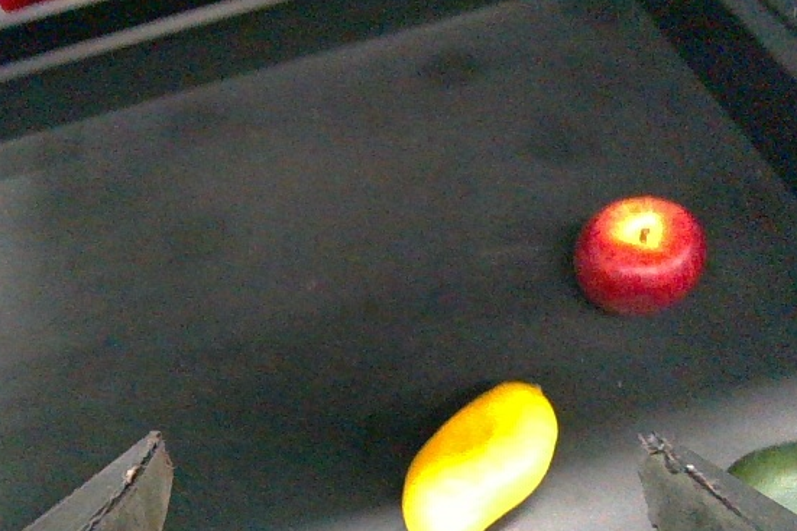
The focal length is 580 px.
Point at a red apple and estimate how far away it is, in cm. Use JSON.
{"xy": [638, 252], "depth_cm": 37.9}
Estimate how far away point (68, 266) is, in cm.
53.7
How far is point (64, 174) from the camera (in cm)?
59.6
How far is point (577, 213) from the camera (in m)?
0.464
